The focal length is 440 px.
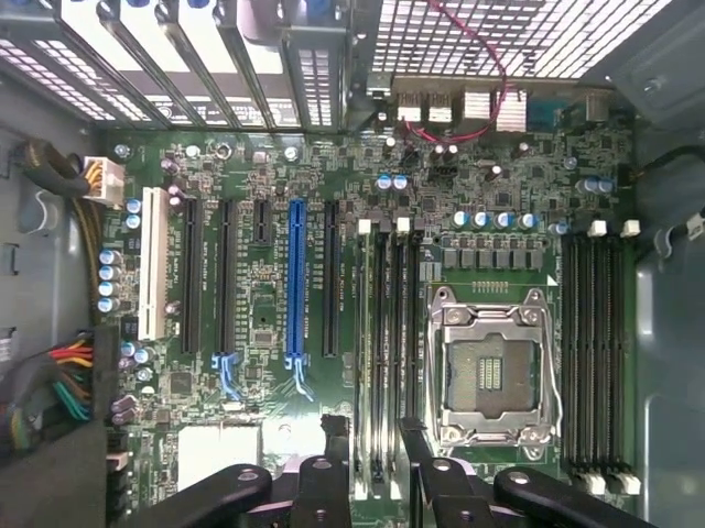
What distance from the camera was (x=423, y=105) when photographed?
0.251m

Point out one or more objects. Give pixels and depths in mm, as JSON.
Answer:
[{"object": "ram", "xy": [365, 351], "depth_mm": 257}, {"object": "CPU socket", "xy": [490, 369], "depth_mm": 258}]

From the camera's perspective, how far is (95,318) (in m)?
0.252

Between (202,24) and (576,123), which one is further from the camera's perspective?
(576,123)

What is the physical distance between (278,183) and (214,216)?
0.141 feet

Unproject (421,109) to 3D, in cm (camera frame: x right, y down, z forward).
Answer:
(4.0, -9.3, 25.1)

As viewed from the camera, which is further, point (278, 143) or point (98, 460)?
point (278, 143)

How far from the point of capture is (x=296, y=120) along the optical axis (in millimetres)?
244

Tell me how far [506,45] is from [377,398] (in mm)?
197

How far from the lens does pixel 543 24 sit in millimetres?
182

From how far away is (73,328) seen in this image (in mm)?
238

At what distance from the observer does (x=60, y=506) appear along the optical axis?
192 mm

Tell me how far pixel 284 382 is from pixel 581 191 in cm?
21.5

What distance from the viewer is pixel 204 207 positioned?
259mm

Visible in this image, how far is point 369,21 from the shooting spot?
181mm

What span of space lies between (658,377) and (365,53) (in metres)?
0.243

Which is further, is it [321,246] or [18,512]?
[321,246]

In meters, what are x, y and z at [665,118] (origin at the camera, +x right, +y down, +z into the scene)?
(0.155, -0.074, 0.211)
